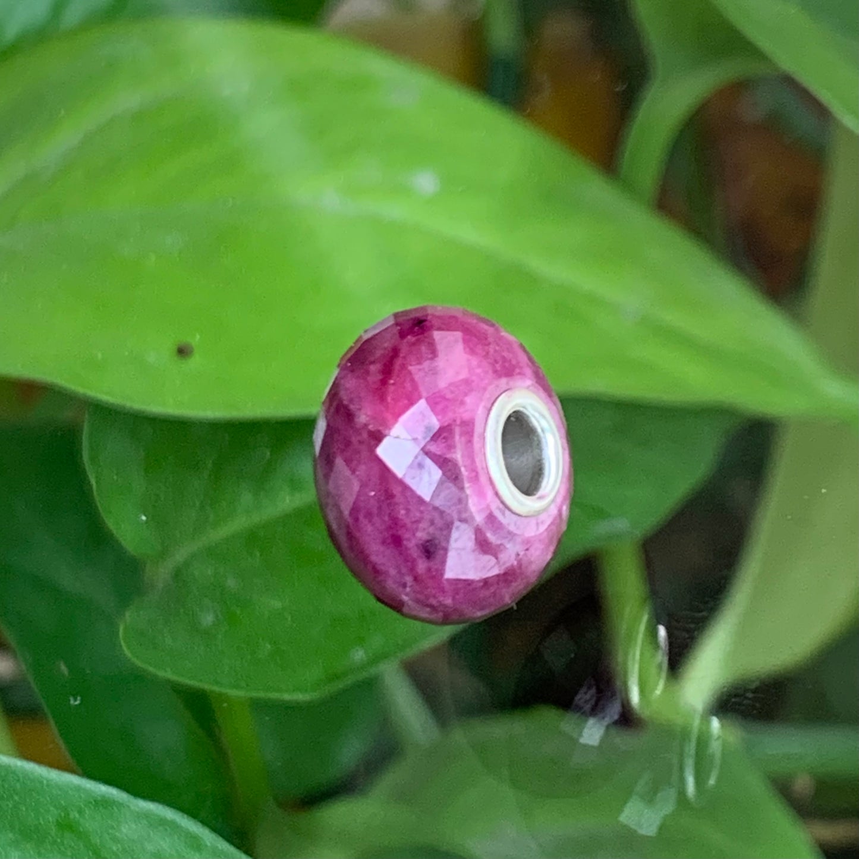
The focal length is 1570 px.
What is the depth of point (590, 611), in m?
0.096
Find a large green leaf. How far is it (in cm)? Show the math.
Position in the image: (285, 559)
Endpoints: (136, 554), (708, 466)
Span in pixels = √((708 − 136)² + (554 − 466)²) = 579 px
Actual span ≈ 3.1 cm
Distance = focal length × actual span ÷ span in pixels = 1570 × 3.1 ÷ 579 = 8.4 cm
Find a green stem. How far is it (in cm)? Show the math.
Position in the image: (636, 633)
Endpoints: (615, 544), (656, 719)
Span in pixels = √((656 − 615)² + (719 − 544)²) = 180 px
Actual span ≈ 1.1 cm
Distance = focal length × actual span ÷ span in pixels = 1570 × 1.1 ÷ 180 = 9.6 cm
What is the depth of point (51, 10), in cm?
8.8
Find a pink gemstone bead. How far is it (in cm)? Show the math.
Position in the image: (442, 464)
Endpoints: (424, 307), (461, 621)
Span in pixels = √((461 − 424)² + (621 − 307)²) = 316 px
Actual span ≈ 1.4 cm
Distance = focal length × actual span ÷ span in pixels = 1570 × 1.4 ÷ 316 = 7.0 cm
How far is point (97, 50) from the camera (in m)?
0.086
